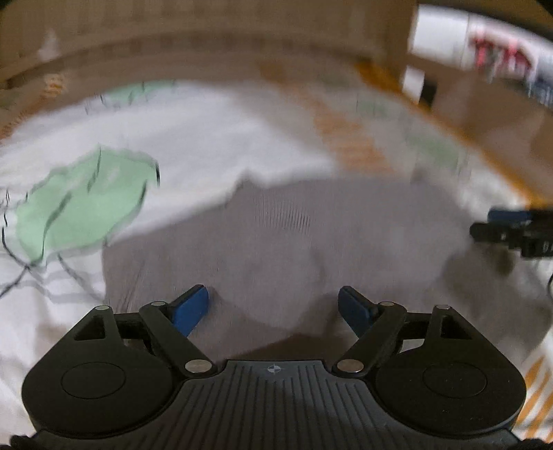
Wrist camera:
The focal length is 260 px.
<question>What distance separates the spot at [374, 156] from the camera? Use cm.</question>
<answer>40.0 centimetres</answer>
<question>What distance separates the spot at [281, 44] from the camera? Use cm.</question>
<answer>86.8 centimetres</answer>
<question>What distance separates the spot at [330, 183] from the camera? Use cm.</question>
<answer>28.7 centimetres</answer>
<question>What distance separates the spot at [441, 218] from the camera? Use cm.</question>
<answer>27.7 centimetres</answer>
